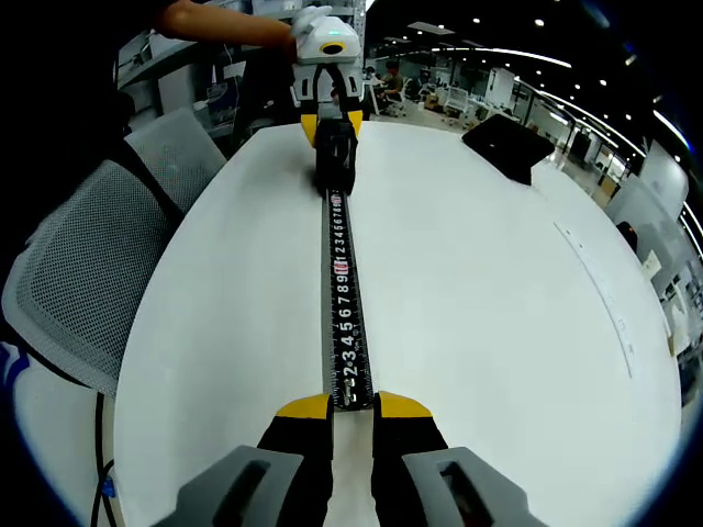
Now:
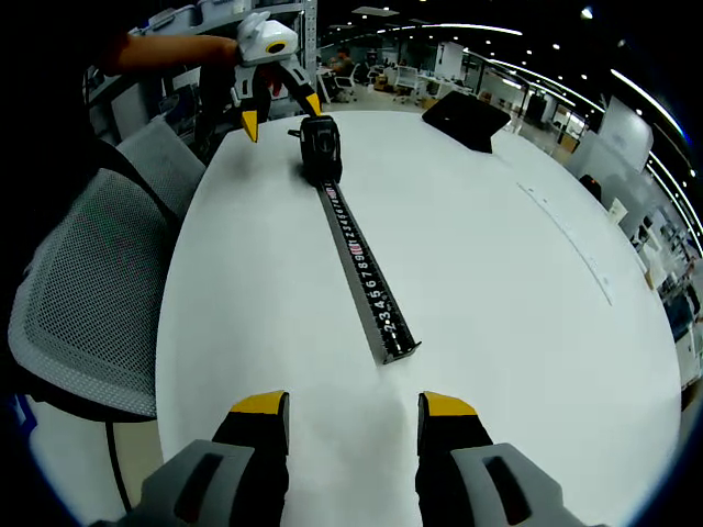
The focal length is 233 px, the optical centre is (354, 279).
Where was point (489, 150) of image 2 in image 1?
[528, 182]
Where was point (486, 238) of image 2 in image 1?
[506, 283]
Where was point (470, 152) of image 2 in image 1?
[507, 181]
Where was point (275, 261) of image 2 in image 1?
[255, 274]
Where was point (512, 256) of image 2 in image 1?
[533, 309]
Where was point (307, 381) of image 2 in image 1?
[249, 412]
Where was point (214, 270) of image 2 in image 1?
[197, 271]
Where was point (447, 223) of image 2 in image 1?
[463, 259]
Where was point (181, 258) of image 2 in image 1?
[174, 251]
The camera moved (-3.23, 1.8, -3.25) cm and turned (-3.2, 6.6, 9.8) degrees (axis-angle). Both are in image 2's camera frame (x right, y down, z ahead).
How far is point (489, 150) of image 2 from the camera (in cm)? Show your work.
In image 1: (528, 182)
Lens distortion: too large to triangulate
Depth ≈ 42.6 cm
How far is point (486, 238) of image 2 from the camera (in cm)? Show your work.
In image 1: (506, 283)
Lens distortion: too large to triangulate
Depth ≈ 24.5 cm
